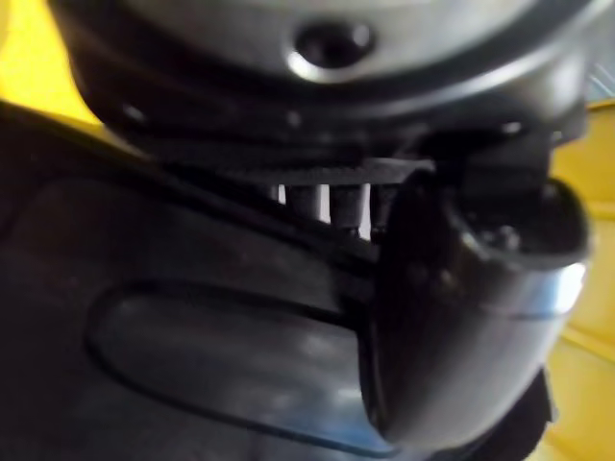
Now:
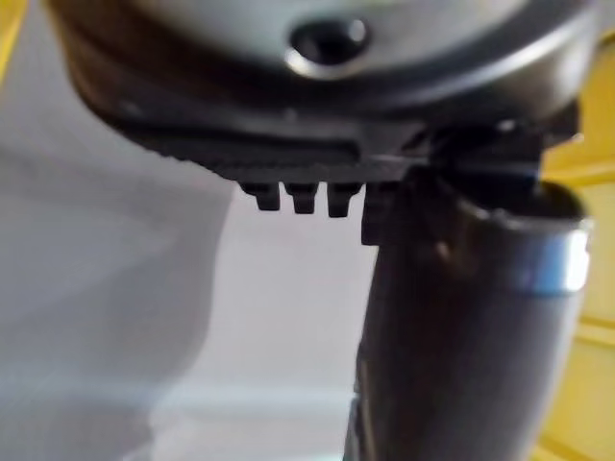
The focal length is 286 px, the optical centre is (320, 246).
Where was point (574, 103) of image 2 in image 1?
on the gripper
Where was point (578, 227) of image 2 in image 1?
moved
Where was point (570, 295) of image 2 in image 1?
on the gripper
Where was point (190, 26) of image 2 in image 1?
on the gripper
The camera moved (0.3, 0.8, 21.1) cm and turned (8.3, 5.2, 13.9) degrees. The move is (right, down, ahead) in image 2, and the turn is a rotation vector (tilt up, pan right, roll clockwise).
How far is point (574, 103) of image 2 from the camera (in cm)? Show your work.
In image 1: it moves with the camera, so can't triangulate
Depth by eye ≈ 4.7 cm
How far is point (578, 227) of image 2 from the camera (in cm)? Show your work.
In image 1: it moved, so can't triangulate
Depth by eye ≈ 4.0 cm
